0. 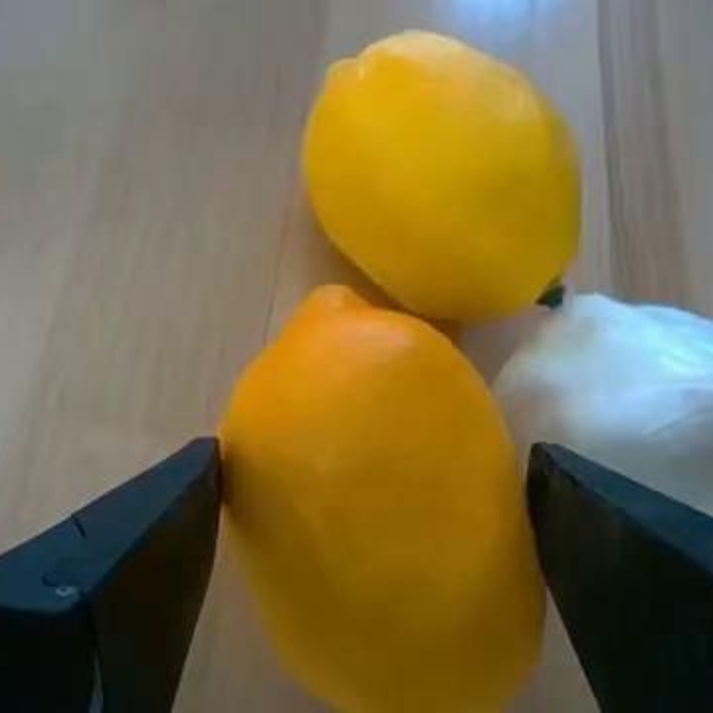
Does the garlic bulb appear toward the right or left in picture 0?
right

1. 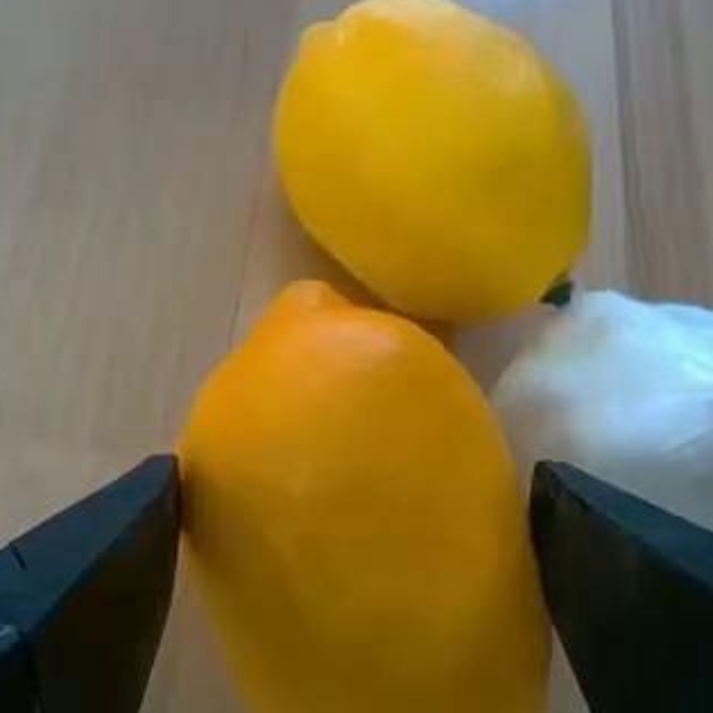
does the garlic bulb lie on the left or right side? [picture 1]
right

